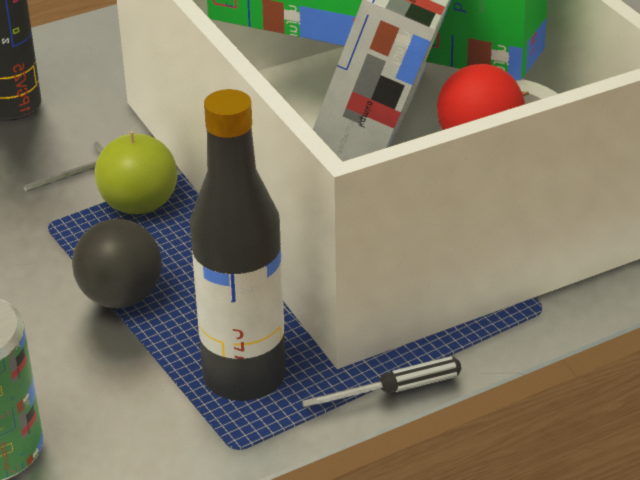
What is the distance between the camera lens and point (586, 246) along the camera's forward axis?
1229 millimetres

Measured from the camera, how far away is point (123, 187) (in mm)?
1286

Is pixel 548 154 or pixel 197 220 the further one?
pixel 548 154

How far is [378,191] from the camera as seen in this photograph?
3.592ft

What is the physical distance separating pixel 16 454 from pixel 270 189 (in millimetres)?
265

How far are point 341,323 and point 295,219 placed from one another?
0.265 ft

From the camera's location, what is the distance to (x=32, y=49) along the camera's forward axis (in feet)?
4.648

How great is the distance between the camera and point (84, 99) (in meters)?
1.465

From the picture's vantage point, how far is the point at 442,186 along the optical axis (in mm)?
1121

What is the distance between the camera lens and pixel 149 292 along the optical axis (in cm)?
121.5

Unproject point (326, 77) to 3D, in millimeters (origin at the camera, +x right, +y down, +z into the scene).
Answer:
(6, -147, 1478)

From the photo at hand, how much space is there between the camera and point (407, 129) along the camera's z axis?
4.623ft

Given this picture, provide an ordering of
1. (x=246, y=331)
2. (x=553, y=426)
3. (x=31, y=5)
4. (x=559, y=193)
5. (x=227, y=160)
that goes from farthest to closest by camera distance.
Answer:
(x=31, y=5) → (x=553, y=426) → (x=559, y=193) → (x=246, y=331) → (x=227, y=160)

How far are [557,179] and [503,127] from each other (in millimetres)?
79

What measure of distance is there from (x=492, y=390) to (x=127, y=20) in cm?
46.5

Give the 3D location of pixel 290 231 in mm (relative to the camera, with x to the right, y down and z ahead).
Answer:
(-21, -6, 1175)

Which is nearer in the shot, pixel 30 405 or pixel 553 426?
pixel 30 405
